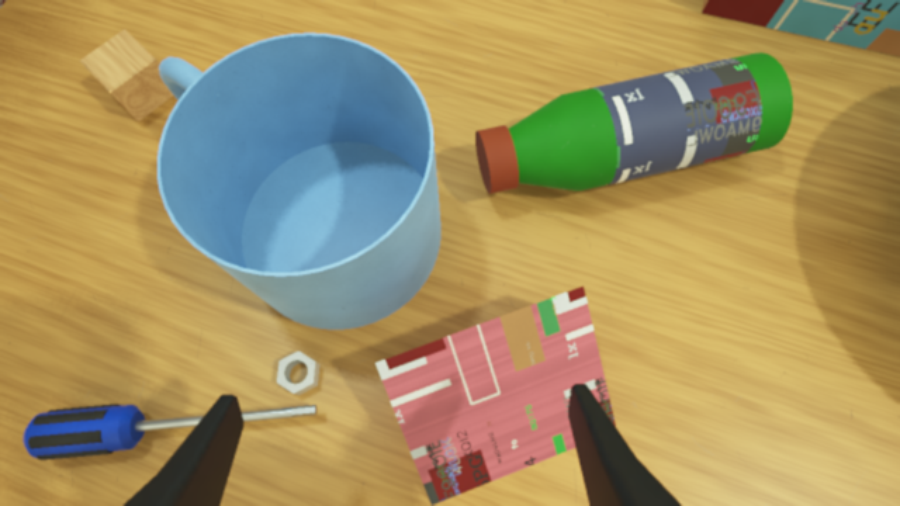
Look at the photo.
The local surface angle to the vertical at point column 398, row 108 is 0 degrees.
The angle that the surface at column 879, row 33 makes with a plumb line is 0 degrees.
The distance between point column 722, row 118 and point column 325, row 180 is 0.19 metres.
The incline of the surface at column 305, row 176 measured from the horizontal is 0 degrees.
